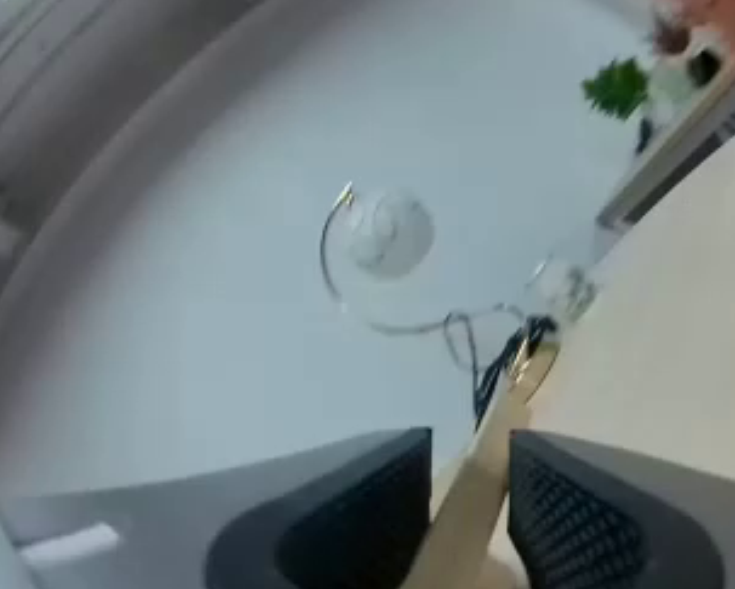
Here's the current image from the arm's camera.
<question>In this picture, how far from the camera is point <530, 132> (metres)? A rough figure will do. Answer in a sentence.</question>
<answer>Relative to the camera, point <530, 132> sits at a depth of 1.4 meters.</answer>
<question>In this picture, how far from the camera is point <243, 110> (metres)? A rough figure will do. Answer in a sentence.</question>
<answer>Relative to the camera, point <243, 110> sits at a depth of 1.6 meters.</answer>
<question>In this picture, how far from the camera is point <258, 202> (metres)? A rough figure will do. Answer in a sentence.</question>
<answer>Relative to the camera, point <258, 202> sits at a depth of 1.5 meters.</answer>
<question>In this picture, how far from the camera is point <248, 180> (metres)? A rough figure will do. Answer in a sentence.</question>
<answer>Relative to the camera, point <248, 180> sits at a depth of 1.5 meters.</answer>
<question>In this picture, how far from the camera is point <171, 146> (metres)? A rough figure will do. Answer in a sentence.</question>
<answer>Relative to the camera, point <171, 146> sits at a depth of 1.6 meters.</answer>
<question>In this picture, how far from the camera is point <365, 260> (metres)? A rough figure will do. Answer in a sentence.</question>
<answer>Relative to the camera, point <365, 260> sits at a depth of 0.5 meters.</answer>
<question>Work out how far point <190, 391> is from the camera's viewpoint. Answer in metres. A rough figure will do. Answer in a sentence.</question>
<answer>The photo places point <190, 391> at a depth of 1.4 meters.</answer>
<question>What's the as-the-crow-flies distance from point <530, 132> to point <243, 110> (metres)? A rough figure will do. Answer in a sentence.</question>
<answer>The segment joining point <530, 132> and point <243, 110> has a length of 1.3 meters.</answer>
